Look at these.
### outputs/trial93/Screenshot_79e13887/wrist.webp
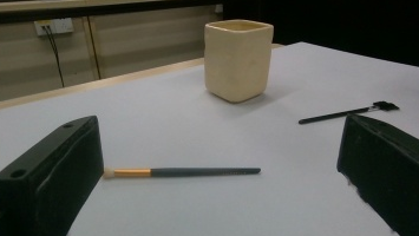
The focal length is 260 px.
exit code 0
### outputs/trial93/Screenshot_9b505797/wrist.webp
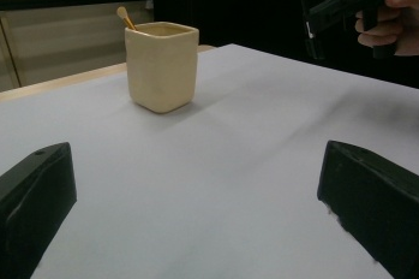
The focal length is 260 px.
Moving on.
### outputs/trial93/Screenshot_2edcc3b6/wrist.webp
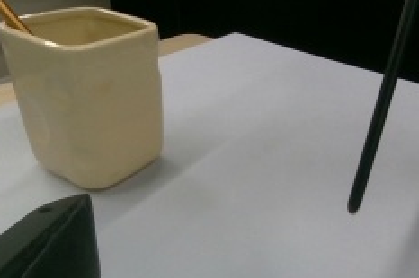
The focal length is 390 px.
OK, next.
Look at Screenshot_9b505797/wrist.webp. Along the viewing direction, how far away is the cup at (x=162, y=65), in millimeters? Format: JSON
{"estimate_mm": 334}

